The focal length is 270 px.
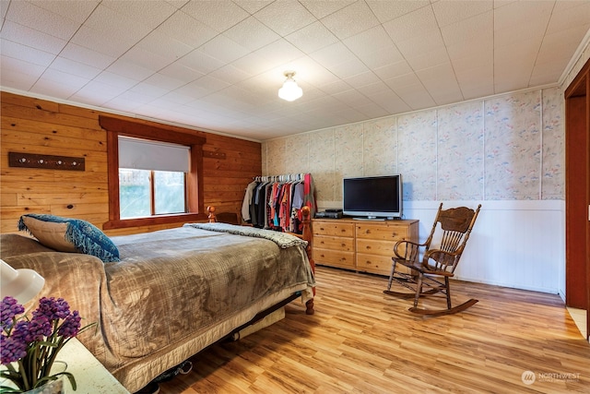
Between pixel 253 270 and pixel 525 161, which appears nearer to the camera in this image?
pixel 253 270

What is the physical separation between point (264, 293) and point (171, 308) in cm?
74

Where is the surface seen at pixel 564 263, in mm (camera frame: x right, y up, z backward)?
(2828, -696, -2834)

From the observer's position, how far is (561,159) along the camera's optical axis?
292 cm

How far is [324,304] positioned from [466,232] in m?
1.67

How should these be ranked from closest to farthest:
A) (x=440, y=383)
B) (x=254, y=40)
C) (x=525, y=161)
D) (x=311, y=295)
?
(x=440, y=383), (x=254, y=40), (x=311, y=295), (x=525, y=161)

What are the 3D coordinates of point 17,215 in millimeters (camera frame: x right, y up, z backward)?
(-2917, -194, -2836)

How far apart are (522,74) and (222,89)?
3.01 meters

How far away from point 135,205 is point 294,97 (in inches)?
113

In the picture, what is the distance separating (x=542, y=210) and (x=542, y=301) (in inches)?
38.6

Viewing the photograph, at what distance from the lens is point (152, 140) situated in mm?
3959

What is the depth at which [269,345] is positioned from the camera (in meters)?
2.11

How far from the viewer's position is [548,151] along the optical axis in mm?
3010

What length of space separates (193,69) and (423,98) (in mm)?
2619

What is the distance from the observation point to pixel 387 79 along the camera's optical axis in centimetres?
271

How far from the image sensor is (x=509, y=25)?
1.83 metres

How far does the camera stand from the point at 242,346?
83.0 inches

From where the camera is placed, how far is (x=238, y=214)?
204 inches

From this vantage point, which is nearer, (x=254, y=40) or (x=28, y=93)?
(x=254, y=40)

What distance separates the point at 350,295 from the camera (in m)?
3.07

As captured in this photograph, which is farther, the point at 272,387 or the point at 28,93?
the point at 28,93

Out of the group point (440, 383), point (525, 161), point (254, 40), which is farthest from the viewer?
point (525, 161)

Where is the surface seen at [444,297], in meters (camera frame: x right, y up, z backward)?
(1.63, -1.09, -2.93)
